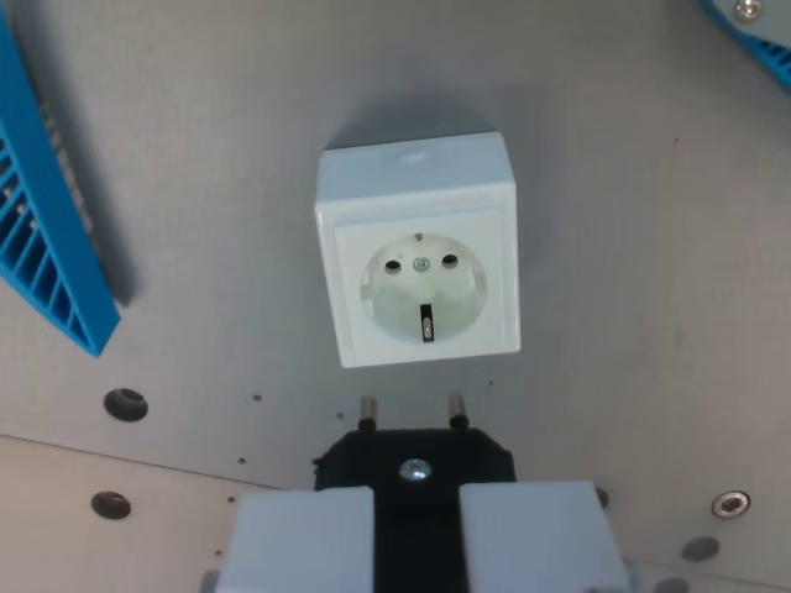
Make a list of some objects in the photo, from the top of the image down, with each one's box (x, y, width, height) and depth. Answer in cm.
1. blue plastic part: [0, 11, 120, 345], 24.9 cm
2. white power socket: [315, 133, 205, 234], 22.7 cm

